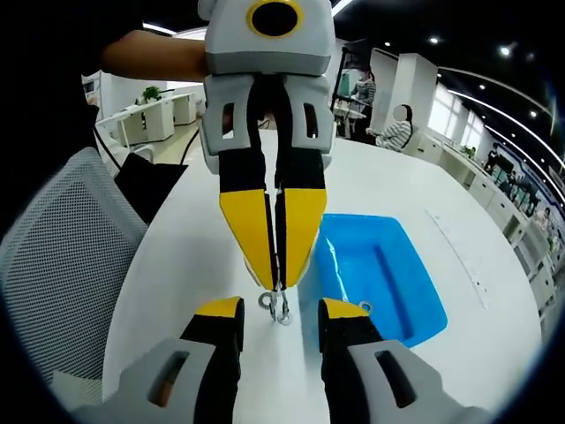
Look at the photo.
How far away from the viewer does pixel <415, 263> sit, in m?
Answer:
It's about 0.179 meters away.
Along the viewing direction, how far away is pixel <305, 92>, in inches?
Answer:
It's about 3.8 inches away.
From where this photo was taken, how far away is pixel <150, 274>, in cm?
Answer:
Roughly 17.7 centimeters from the viewpoint.
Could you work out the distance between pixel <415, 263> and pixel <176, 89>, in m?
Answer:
approx 4.766 meters
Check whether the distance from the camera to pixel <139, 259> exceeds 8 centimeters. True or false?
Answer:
true
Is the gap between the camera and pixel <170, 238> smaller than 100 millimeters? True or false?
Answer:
false
